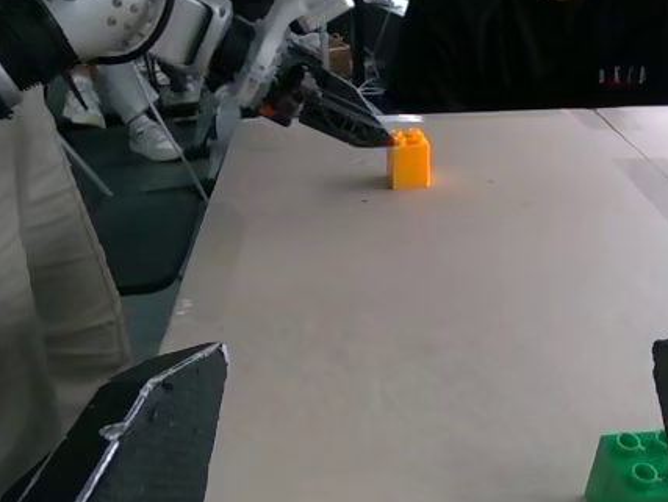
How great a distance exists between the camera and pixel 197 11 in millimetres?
409

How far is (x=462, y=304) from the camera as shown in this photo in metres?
0.353

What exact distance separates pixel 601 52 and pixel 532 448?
0.704 meters

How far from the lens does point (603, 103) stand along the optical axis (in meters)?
0.810

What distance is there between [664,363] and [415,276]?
29.2cm

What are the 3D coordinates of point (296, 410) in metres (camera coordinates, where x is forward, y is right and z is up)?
(0.293, -0.018, -0.077)

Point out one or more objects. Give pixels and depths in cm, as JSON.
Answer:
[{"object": "green cube", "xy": [637, 496], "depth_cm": 19.1}]

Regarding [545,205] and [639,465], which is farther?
[545,205]

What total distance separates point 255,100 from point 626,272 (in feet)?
0.884

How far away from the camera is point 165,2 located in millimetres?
392

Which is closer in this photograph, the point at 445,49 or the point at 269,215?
the point at 269,215

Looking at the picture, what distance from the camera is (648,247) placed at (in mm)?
397

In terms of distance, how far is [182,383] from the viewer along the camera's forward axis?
0.279 feet

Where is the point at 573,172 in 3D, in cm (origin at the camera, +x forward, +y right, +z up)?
(50.7, 20.2, 6.6)

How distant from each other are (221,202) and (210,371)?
0.418m

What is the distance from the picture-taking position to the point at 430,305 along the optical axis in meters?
0.354

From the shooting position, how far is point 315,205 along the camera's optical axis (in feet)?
1.576

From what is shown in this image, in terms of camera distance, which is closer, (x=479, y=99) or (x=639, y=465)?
(x=639, y=465)
